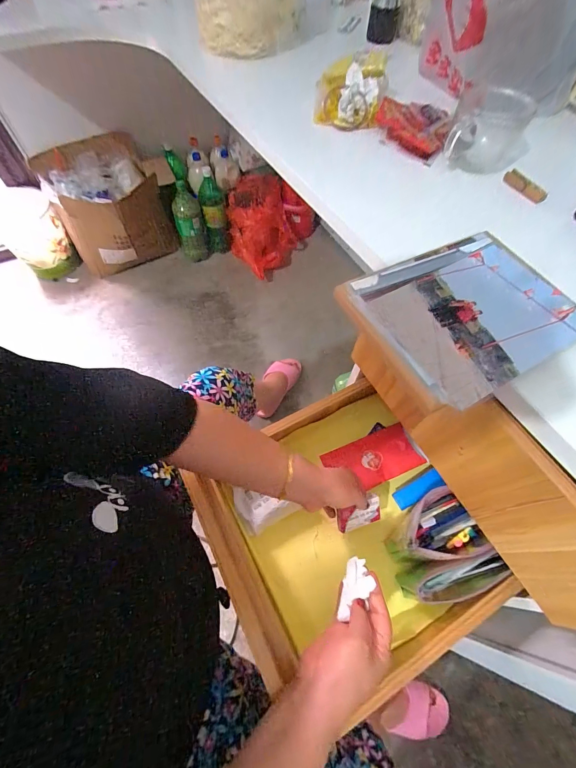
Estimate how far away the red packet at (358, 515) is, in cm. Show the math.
Opposite edges: (337, 523), (379, 504)
Real span ≈ 6.9 cm
Span in the image = √((379 - 337)² + (523 - 504)²) = 46 px
Focal length ≈ 330 px
Depth = focal length · real span / span in the image = 330 · 6.9 / 46 = 49.5 cm
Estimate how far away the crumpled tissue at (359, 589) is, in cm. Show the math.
Opposite edges: (362, 558), (345, 622)
Real span ≈ 7.8 cm
Span in the image = √((362 - 345)² + (622 - 558)²) = 66 px
Depth = focal length · real span / span in the image = 330 · 7.8 / 66 = 39.0 cm
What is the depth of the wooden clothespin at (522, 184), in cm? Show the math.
Opposite edges: (505, 173), (544, 200)
Real span ≈ 6.4 cm
Span in the image = √((544 - 505)² + (200 - 173)²) = 47 px
Depth = focal length · real span / span in the image = 330 · 6.4 / 47 = 44.9 cm
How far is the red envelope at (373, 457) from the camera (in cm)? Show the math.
Opposite edges: (323, 466), (404, 430)
Real span ≈ 15.3 cm
Span in the image = √((404 - 323)² + (466 - 430)²) = 89 px
Depth = focal length · real span / span in the image = 330 · 15.3 / 89 = 56.7 cm
